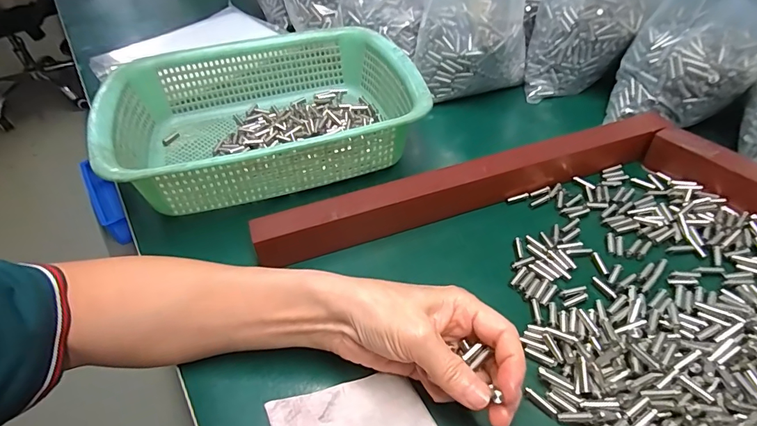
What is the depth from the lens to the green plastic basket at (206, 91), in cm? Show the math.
Edges: (88, 153), (430, 91)
Actual span across the line of sight ≈ 36.2 cm
Span in the image = √((430 - 88)² + (153 - 91)²) = 348 px
Focal length ≈ 430 px
Distance = focal length · actual span / span in the image = 430 · 36.2 / 348 = 44.7 cm
